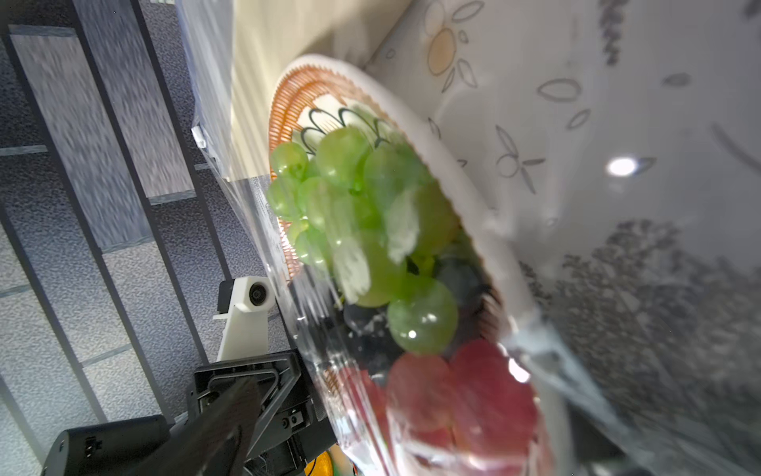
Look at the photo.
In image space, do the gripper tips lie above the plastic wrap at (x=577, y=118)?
No.
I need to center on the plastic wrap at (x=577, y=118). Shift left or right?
The plastic wrap at (x=577, y=118) lies to the gripper's right.
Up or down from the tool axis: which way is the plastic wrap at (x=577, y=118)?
In the end effector's frame, pointing straight at the plastic wrap at (x=577, y=118) requires the gripper to move up.
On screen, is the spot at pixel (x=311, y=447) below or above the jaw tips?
The spot at pixel (x=311, y=447) appears below the jaw tips in the shot.
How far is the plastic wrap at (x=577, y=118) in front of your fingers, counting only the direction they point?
In the pointing direction, the distance still to close between the jaws and the plastic wrap at (x=577, y=118) is 0.6 centimetres.
